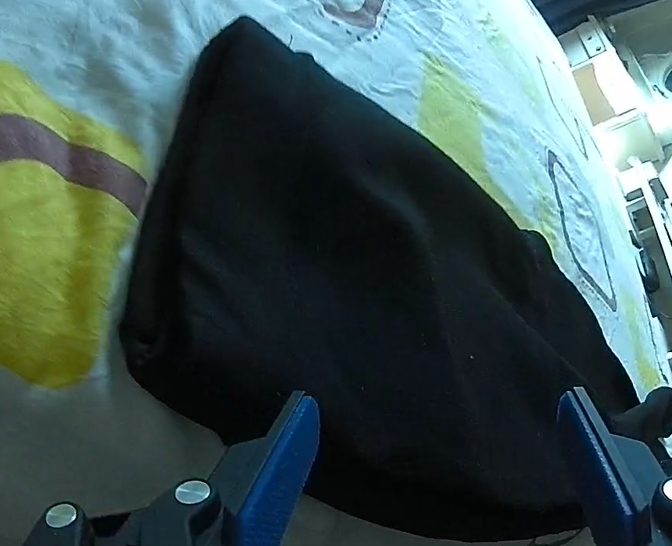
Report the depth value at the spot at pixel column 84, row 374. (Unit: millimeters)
111

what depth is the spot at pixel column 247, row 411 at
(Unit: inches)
5.0

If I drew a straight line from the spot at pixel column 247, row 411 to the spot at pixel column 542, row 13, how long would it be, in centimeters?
332.8

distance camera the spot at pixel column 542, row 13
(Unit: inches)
103.5

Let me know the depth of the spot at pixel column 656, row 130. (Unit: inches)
85.0

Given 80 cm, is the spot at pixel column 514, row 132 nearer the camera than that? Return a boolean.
true

